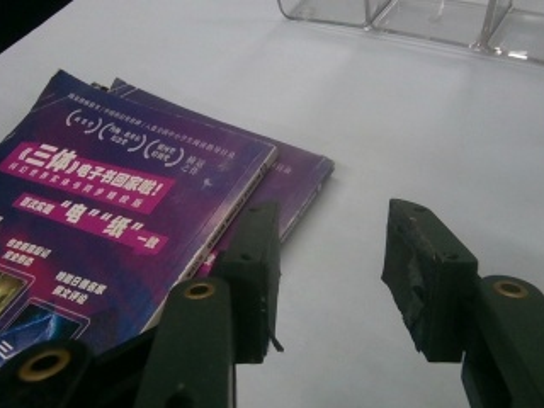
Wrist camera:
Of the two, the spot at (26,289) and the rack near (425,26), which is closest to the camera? the spot at (26,289)
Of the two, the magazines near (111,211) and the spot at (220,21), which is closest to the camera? the magazines near (111,211)
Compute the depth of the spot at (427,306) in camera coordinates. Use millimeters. ~72 millimeters
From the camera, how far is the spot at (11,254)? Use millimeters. ~208 millimeters
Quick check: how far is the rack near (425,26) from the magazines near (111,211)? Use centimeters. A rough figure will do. ~23 centimeters
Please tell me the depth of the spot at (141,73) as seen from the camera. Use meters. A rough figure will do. ~0.31 meters
